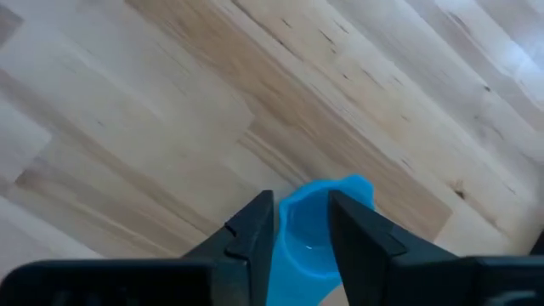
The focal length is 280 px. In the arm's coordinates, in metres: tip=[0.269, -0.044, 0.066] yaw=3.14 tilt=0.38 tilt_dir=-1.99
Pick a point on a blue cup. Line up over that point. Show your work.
Blue cup: pixel (304, 274)
Where the gripper would land: (273, 178)
Error right in the image ~ 0.015 m
Error up in the image ~ -0.056 m
Image right, in the arm's axes = (cos(yaw), sin(yaw)) = (cos(3.14), sin(3.14)) = (-1.000, 0.002)
Image up, in the arm's axes = (-sin(yaw), cos(yaw)) = (-0.002, -1.000)
Move = error right * image right + error up * image up = 0.015 * (-1.000, 0.002) + (-0.056) * (-0.002, -1.000) = (-0.015, 0.056) m
Target = tip + move = (0.269, -0.044) + (-0.015, 0.056) = (0.254, 0.012) m
Length of the move = sqrt((-0.015)**2 + 0.056**2) = 0.058 m
Lined up already (within 0.02 m)? 0.058 >= 0.02, so no
